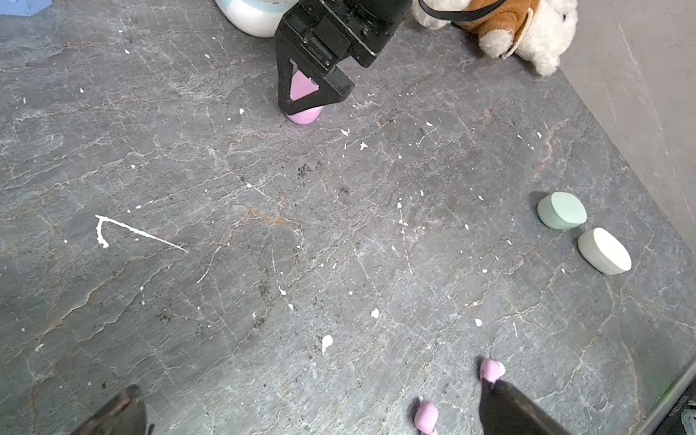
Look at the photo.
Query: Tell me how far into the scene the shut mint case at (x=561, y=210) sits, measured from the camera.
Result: The shut mint case at (x=561, y=210) sits about 0.442 metres away.
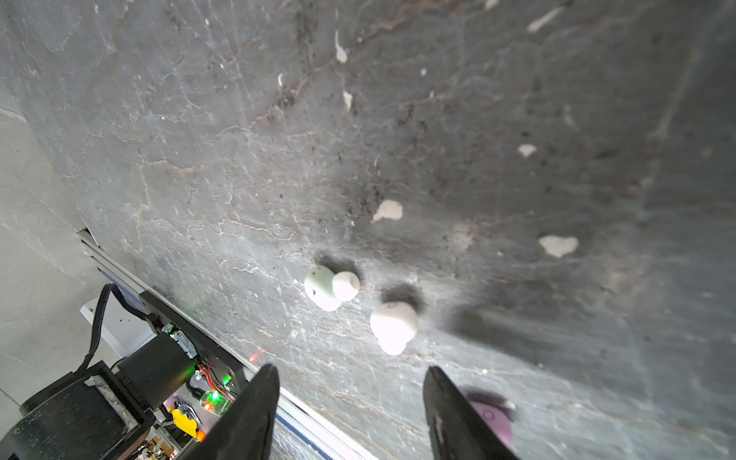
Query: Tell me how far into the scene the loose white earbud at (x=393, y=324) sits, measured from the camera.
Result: The loose white earbud at (x=393, y=324) sits about 0.107 metres away.
